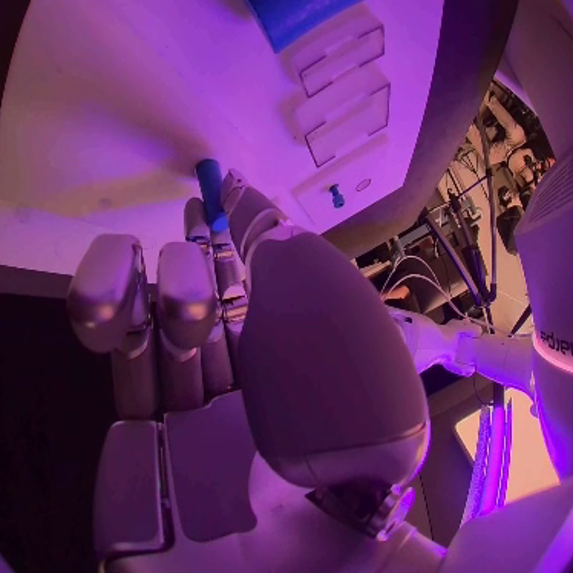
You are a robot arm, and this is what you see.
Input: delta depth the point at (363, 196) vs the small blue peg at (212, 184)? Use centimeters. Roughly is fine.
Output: 17cm.
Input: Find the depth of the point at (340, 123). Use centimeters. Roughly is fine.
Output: 12cm.
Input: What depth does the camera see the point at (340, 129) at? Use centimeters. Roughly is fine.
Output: 13cm.
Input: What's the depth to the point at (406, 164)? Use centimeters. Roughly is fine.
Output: 25cm.
